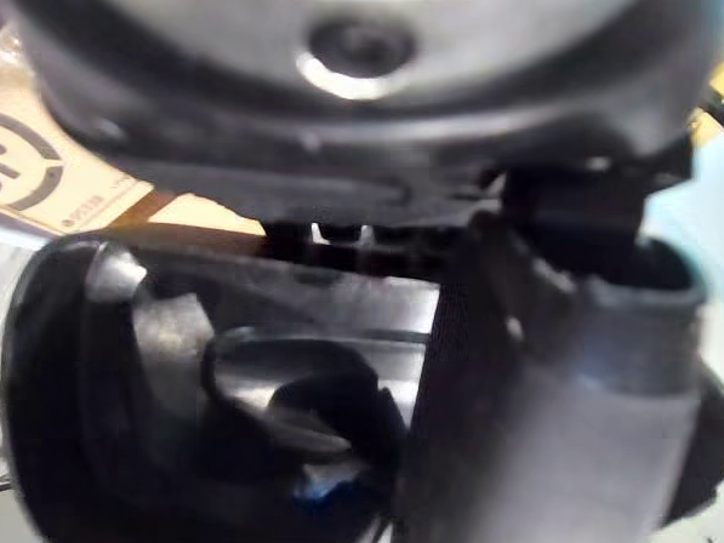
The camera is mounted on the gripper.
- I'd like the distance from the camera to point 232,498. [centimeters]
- 11 cm.
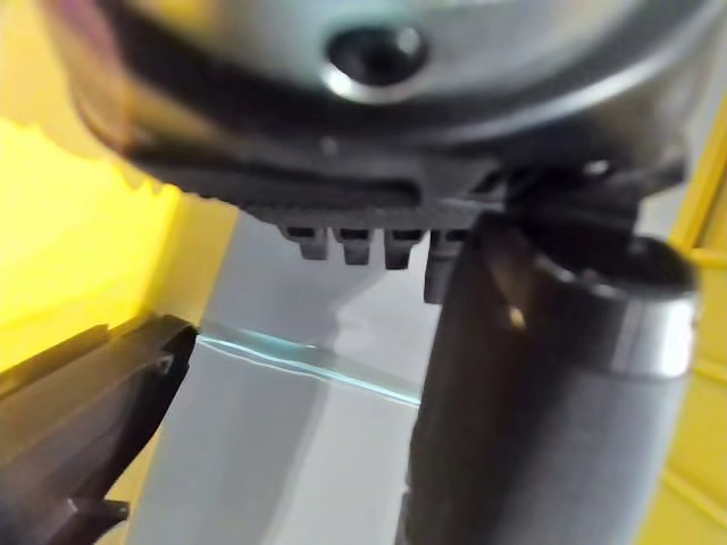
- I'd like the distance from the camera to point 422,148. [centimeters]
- 5 cm.
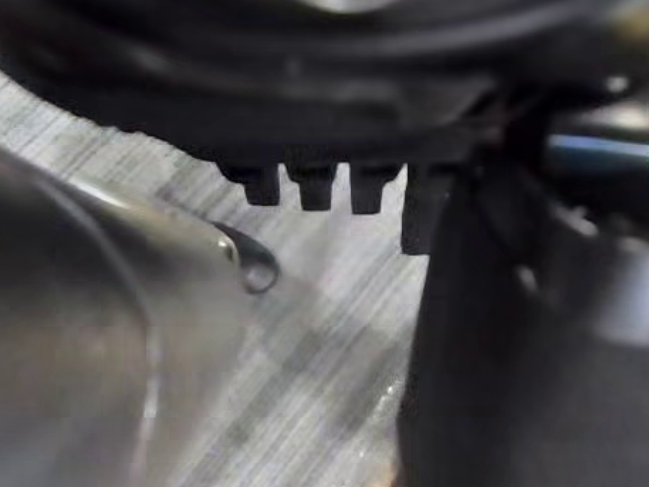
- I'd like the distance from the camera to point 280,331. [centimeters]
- 56 cm.
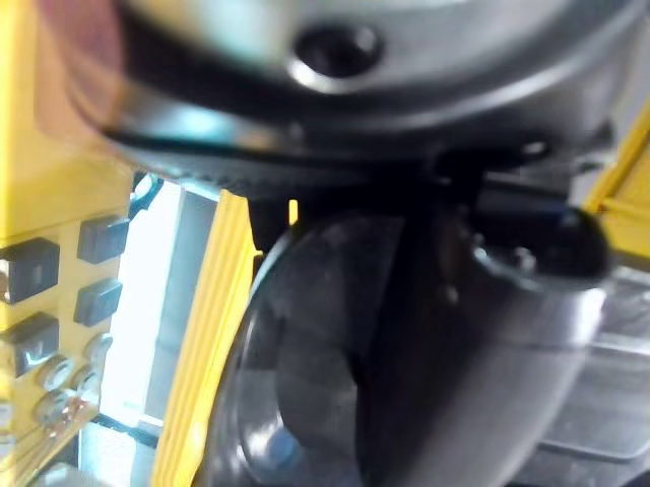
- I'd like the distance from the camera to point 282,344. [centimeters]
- 9 cm.
